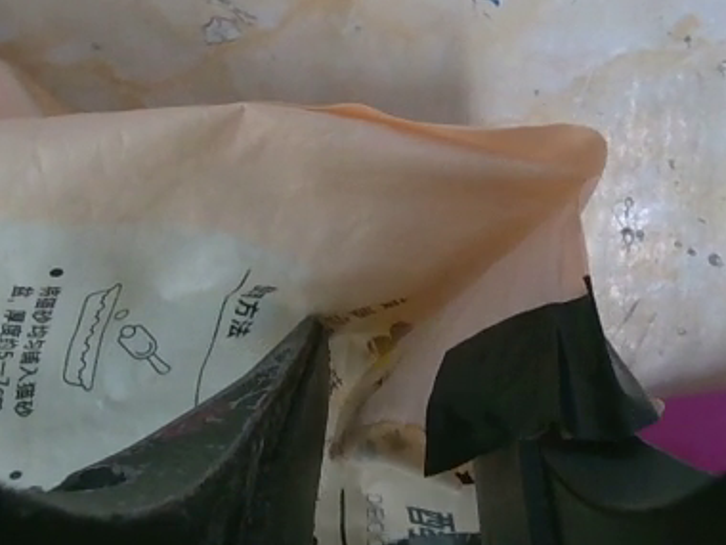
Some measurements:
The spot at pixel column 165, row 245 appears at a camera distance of 5.4 inches.
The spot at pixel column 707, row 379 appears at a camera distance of 6.8 inches.
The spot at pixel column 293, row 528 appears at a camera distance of 4.1 inches.
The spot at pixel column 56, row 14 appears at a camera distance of 6.5 inches.
